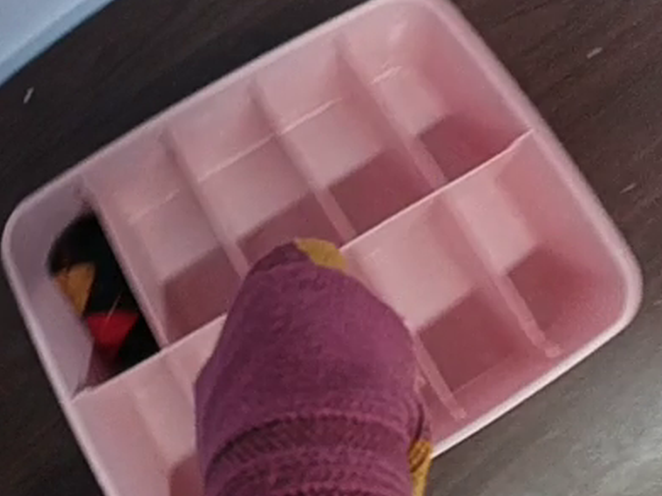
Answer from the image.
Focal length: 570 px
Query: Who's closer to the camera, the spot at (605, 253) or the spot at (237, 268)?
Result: The spot at (605, 253), by the look of it.
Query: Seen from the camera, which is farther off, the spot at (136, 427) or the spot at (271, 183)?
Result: The spot at (271, 183), I'd say.
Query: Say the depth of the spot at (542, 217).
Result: Maybe 34.2 cm.
